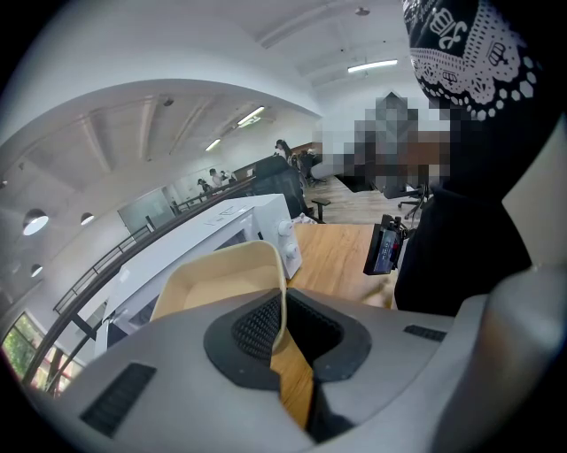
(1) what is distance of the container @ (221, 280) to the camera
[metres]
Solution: Approximately 0.160 metres.
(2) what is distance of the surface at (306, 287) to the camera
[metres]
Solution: Approximately 0.348 metres.
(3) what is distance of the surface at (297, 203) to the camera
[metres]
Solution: Approximately 1.414 metres.
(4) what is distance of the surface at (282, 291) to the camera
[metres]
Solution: Approximately 0.102 metres.
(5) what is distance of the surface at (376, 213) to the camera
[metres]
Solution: Approximately 1.969 metres.
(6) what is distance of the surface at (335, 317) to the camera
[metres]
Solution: Approximately 0.061 metres.
